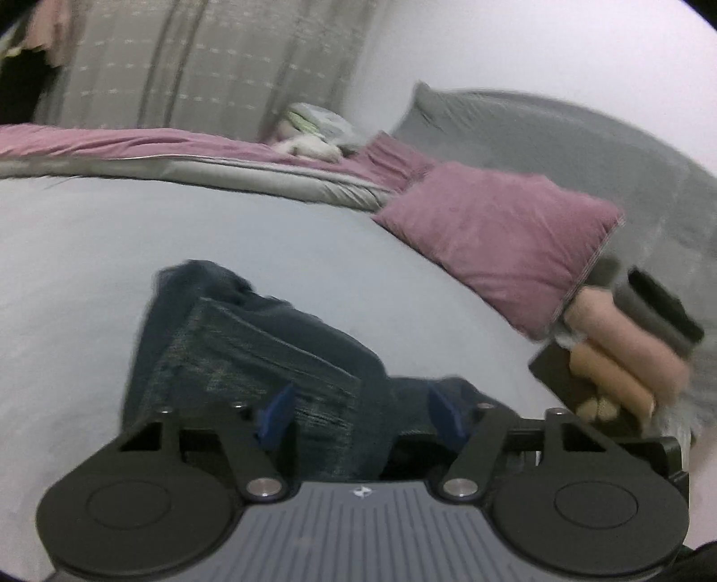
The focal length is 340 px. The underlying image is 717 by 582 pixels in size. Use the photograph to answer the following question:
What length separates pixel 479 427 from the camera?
3.29 inches

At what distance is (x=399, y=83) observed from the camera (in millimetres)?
1728

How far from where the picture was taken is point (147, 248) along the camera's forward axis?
1.513 feet

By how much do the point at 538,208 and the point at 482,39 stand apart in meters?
1.234

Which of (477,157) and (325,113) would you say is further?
(325,113)

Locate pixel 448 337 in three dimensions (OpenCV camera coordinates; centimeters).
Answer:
(14.1, 4.8, 53.4)

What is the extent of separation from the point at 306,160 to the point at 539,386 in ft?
2.993

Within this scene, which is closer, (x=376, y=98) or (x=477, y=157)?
(x=477, y=157)

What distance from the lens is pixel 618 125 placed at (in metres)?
0.678

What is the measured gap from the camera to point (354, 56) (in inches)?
79.10

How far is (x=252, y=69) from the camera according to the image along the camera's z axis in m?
1.728

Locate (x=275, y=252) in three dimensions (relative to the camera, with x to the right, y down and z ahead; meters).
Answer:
(-0.160, -0.104, 0.598)

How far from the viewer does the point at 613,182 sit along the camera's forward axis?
699mm

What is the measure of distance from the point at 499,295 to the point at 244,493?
72.0cm

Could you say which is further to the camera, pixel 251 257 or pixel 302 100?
pixel 302 100

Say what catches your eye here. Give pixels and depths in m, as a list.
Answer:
- pink pillow (502,233): 0.712 m
- light grey bed cover (81,250): 0.383 m
- grey headboard (560,134): 0.840 m

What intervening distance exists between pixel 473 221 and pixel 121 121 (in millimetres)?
2171

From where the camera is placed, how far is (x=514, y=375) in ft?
1.656
